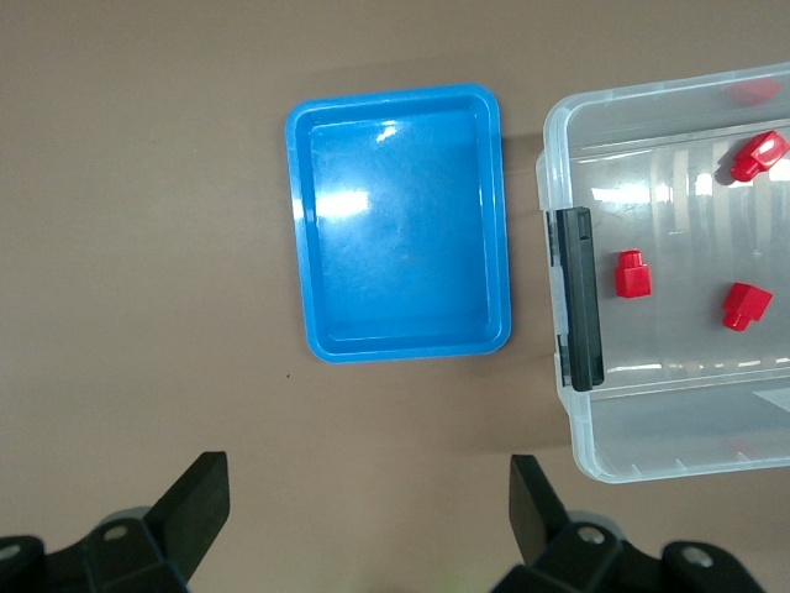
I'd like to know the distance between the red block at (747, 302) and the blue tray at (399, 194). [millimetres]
453 mm
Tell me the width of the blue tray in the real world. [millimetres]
263 mm
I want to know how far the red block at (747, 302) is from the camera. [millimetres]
586 mm
